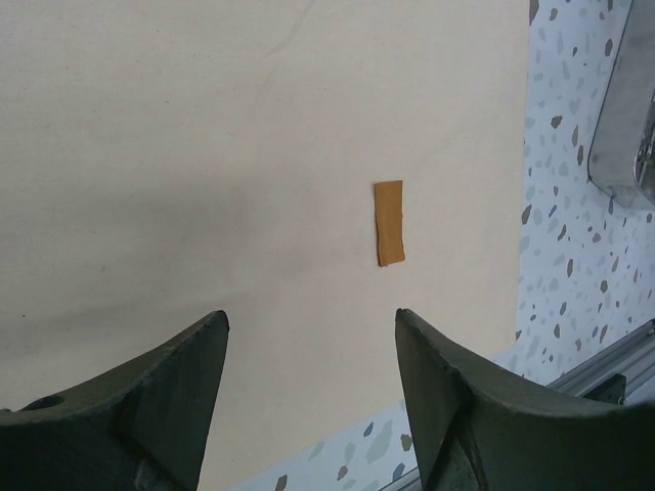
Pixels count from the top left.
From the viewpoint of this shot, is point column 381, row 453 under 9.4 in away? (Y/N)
N
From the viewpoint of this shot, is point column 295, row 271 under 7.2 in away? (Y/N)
N
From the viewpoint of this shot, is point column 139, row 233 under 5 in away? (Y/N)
N
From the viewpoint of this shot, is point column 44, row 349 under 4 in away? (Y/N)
N
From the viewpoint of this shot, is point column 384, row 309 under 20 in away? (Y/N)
Y
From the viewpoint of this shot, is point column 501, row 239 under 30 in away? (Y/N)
Y
